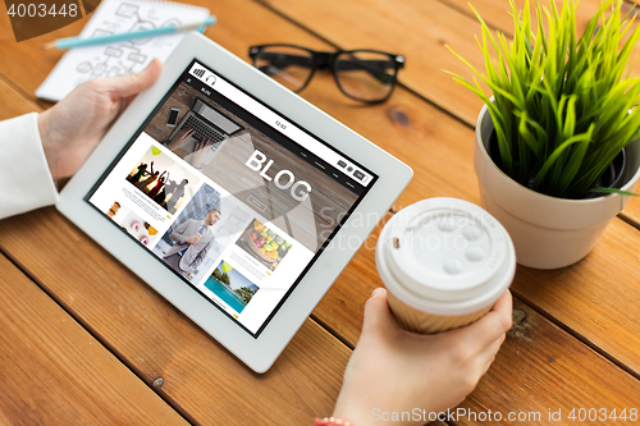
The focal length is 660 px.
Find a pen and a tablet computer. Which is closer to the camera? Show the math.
Pen: pixel (124, 36), depth ≈ 60.3 cm
Tablet computer: pixel (232, 197), depth ≈ 46.7 cm
Comparison: 46.7 < 60.3
Answer: tablet computer
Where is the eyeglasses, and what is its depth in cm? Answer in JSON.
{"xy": [342, 64], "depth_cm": 59.3}
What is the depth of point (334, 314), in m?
0.48
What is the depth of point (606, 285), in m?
0.47
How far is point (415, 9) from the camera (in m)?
0.62
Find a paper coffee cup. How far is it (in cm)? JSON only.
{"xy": [443, 264], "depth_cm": 36.7}
